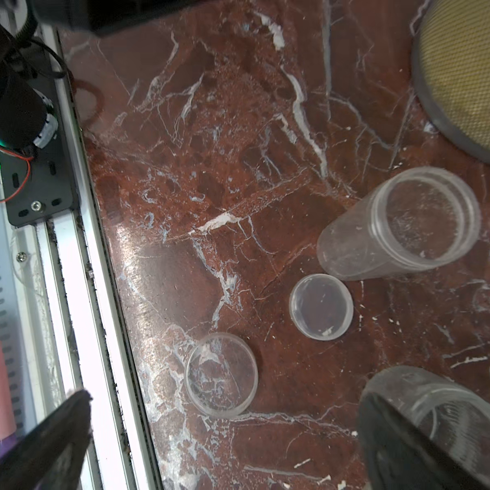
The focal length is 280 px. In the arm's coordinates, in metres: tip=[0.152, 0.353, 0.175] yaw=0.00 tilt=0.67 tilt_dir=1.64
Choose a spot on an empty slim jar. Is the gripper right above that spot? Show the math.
Empty slim jar: at (404, 224)
Where the gripper would land: (233, 344)
Gap right in the image ≈ 0.099 m
Gap up in the image ≈ 0.074 m
Image right, in the arm's axes = (cos(yaw), sin(yaw)) = (cos(0.00), sin(0.00)) = (1.000, 0.000)
Image up, in the arm's axes = (-sin(yaw), cos(yaw)) = (0.000, 1.000)
Move = gap right × image right + gap up × image up = 0.099 × (1.000, 0.000) + 0.074 × (0.000, 1.000) = (0.099, 0.074) m
New position = tip + move = (0.152, 0.353) + (0.099, 0.074) = (0.251, 0.427) m
Length of the move = √(0.099² + 0.074²) = 0.124 m
Lined up (within 0.02 m)? 0.124 ≥ 0.02, so no
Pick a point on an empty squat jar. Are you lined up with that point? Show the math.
Empty squat jar: at (467, 428)
Where the gripper would land: (233, 344)
Gap right in the image ≈ 0.179 m
Gap up in the image ≈ -0.052 m
Image right, in the arm's axes = (cos(yaw), sin(yaw)) = (cos(0.00), sin(0.00)) = (1.000, 0.000)
Image up, in the arm's axes = (-sin(yaw), cos(yaw)) = (0.000, 1.000)
Move = gap right × image right + gap up × image up = 0.179 × (1.000, 0.000) + (-0.052) × (0.000, 1.000) = (0.179, -0.052) m
New position = tip + move = (0.152, 0.353) + (0.179, -0.052) = (0.331, 0.301) m
Length of the move = √(0.179² + (-0.052)²) = 0.186 m
Lined up (within 0.02 m)? 0.186 ≥ 0.02, so no
